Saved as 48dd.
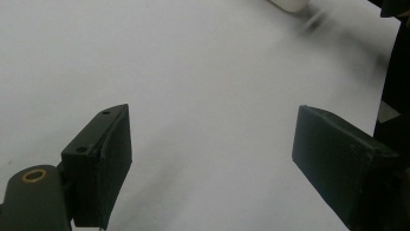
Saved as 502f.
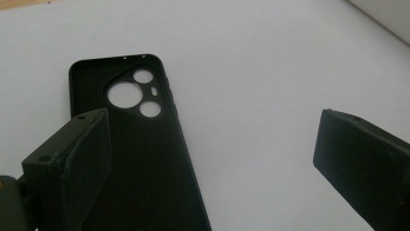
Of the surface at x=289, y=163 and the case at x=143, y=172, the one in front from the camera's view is the case at x=143, y=172.
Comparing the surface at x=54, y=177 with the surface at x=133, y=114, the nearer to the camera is the surface at x=54, y=177.
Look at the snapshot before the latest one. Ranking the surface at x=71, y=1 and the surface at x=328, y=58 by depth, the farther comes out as the surface at x=328, y=58.
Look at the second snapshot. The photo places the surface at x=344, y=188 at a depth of 8.9 cm.
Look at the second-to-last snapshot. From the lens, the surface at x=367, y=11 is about 45.6 cm away.
